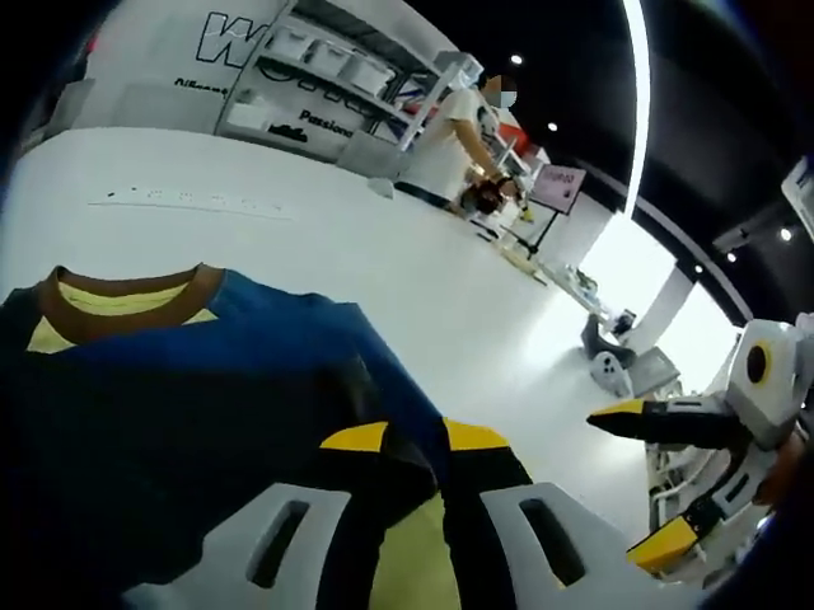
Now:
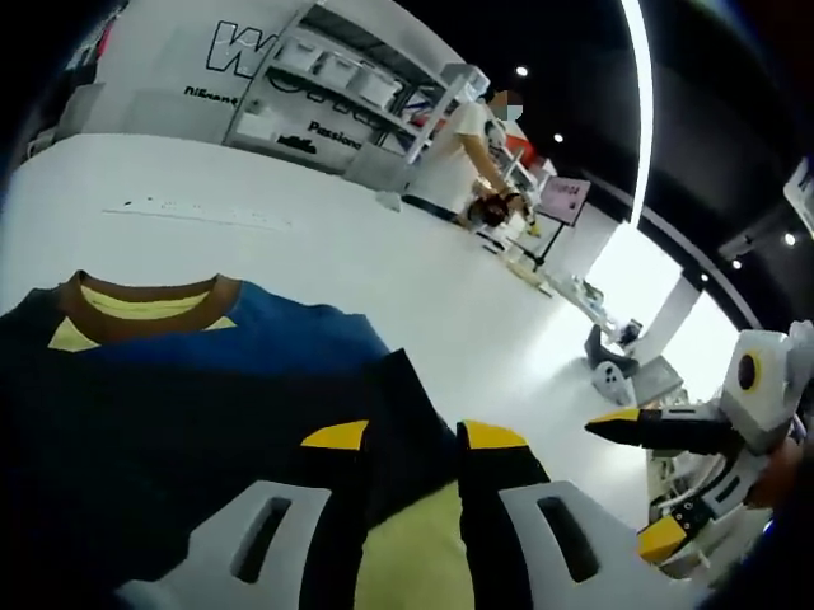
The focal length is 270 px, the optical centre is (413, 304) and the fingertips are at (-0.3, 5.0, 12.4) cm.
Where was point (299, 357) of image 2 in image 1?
[287, 350]
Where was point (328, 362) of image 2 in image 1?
[319, 355]
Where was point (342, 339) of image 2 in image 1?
[335, 329]
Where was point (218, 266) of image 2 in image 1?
[203, 255]
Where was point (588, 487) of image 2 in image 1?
[583, 480]
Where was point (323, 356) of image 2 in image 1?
[314, 348]
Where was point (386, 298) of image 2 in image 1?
[379, 284]
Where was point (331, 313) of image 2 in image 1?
[321, 301]
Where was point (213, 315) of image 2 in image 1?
[192, 308]
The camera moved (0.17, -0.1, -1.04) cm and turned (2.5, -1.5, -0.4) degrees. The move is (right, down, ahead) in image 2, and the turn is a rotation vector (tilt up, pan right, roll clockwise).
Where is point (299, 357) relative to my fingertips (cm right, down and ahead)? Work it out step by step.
Match in image 1: (287, 350)
Lens distortion: small
With the camera's turn undone = (287, 350) rotated by (-2.5, 1.5, 0.4) degrees = (294, 361)
Shift in x = 294 - 299 = -5 px, too small to triangulate
Estimated depth ≈ 15.2 cm
Right of the camera ≈ -6.9 cm
Down from the camera ≈ 3.2 cm
From the fingertips = (right, down, depth) - fingertips = (-6.9, 3.2, 15.2) - (-0.3, 5.0, 12.4) = (-6.6, -1.8, 2.8) cm
Would the fingertips close on that exact spot? no
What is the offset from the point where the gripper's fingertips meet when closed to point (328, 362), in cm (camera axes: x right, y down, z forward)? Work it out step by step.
Match in image 1: (319, 355)
Lens distortion: small
With the camera's turn undone = (319, 355) rotated by (-2.5, 1.5, 0.4) degrees = (326, 366)
Shift in y = 366 - 362 = 4 px, too small to triangulate
Estimated depth ≈ 16.1 cm
Right of the camera ≈ -5.3 cm
Down from the camera ≈ 3.7 cm
From the fingertips = (right, down, depth) - fingertips = (-5.3, 3.7, 16.1) - (-0.3, 5.0, 12.4) = (-5.0, -1.3, 3.7) cm
Would the fingertips close on that exact spot? no
